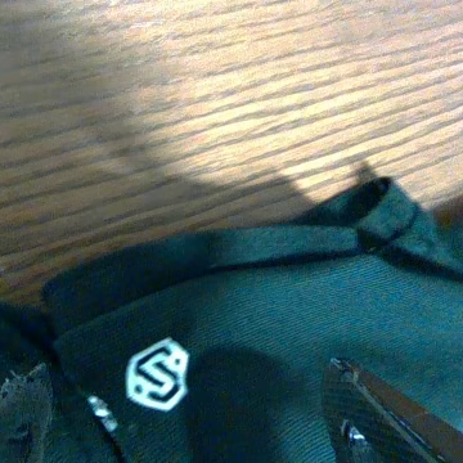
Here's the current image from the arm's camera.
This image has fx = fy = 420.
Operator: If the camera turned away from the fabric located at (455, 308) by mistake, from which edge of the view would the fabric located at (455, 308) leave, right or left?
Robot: Right.
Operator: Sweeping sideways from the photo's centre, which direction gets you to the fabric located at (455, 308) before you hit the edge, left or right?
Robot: Right.
